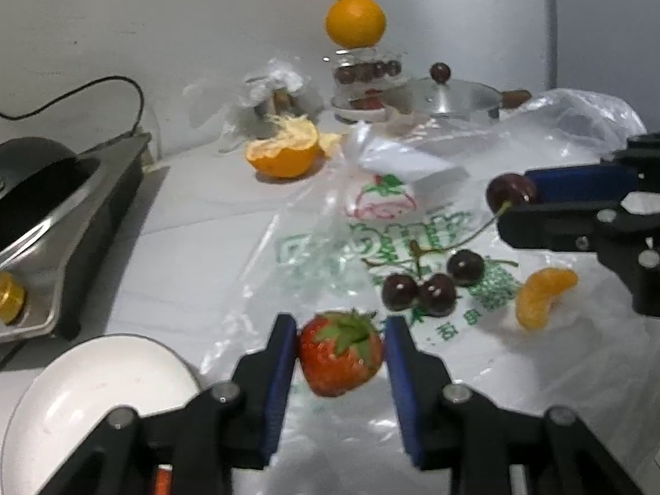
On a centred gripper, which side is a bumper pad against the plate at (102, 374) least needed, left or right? right
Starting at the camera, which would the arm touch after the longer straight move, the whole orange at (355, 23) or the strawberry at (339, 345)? the whole orange
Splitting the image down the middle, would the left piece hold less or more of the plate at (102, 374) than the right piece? more
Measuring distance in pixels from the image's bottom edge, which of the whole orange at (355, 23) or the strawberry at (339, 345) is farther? the whole orange
